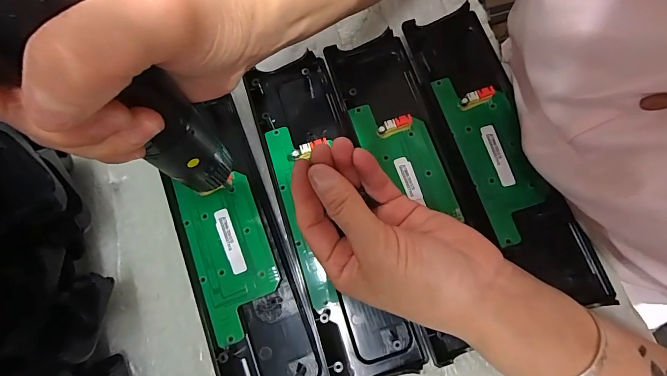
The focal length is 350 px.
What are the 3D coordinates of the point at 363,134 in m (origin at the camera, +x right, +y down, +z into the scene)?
(0.024, -0.042, 0.279)

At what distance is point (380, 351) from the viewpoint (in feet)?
0.799

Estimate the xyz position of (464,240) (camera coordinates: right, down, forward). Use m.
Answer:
(0.071, 0.028, 0.191)

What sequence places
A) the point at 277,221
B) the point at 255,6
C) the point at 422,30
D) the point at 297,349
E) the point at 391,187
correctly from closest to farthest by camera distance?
1. the point at 255,6
2. the point at 391,187
3. the point at 297,349
4. the point at 277,221
5. the point at 422,30

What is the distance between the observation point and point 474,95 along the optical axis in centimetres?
27.6

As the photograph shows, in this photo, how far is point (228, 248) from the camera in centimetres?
25.8

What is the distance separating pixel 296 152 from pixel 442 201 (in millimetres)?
114

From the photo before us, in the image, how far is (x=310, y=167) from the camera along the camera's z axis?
0.192m

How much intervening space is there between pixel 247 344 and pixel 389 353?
0.327 feet

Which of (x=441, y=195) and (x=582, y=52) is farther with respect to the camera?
(x=441, y=195)

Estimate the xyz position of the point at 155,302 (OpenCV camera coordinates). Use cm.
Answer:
(-13.1, 8.4, 26.0)

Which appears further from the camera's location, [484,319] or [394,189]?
[394,189]

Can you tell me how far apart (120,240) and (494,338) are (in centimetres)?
26.2

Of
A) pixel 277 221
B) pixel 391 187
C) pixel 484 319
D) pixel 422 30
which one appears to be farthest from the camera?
pixel 422 30

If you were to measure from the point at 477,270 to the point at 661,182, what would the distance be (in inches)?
3.29

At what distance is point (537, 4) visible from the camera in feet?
0.591

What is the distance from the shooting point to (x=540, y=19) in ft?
0.595

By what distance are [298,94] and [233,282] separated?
6.21 inches

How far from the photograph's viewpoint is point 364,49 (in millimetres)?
304

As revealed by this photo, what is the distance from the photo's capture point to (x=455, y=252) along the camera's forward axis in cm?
18.0

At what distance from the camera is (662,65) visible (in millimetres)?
132

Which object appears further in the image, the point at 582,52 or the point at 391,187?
the point at 391,187

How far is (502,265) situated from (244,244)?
17.1 centimetres
